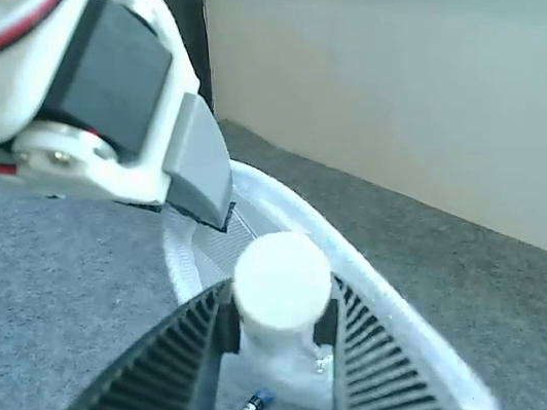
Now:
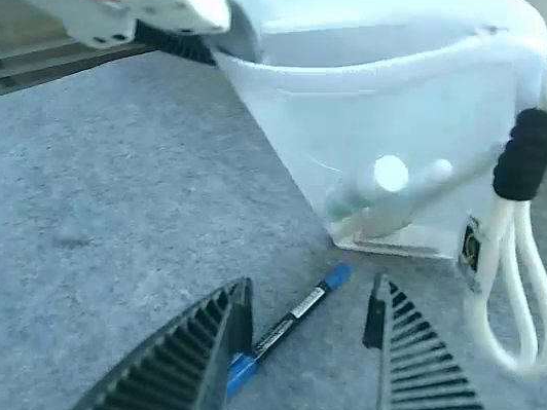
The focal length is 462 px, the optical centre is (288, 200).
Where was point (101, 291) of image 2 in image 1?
out of view
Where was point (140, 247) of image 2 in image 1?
[52, 372]
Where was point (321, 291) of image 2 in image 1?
[253, 407]
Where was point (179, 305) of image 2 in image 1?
out of view
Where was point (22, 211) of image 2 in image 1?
out of view
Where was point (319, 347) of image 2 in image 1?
out of view
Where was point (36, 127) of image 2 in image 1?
out of view
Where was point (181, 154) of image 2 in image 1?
[108, 264]
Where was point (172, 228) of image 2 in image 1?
[91, 348]
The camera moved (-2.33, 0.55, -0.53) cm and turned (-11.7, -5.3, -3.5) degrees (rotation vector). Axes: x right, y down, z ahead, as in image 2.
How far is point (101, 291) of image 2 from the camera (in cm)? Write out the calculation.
Same point in image 1: out of view, so can't triangulate
Depth ≈ 33.7 cm
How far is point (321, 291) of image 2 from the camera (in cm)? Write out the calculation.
Same point in image 1: (253, 407)
Lens distortion: small
Corrected for the turn = (253, 407) rotated by (11.7, 5.3, 3.5) degrees = (288, 300)
Shift in x = 288 - 321 = -33 px
Pixels from centre = 288 - 288 = 0 px
Depth = (focal length * move right - pixels from centre * move ahead) / shift = (462 * (-2.33) - 0 * (-0.53)) / (-33) = (-1076.46 - 0) / (-33) = -1076.46 / (-33) = 32.6 cm
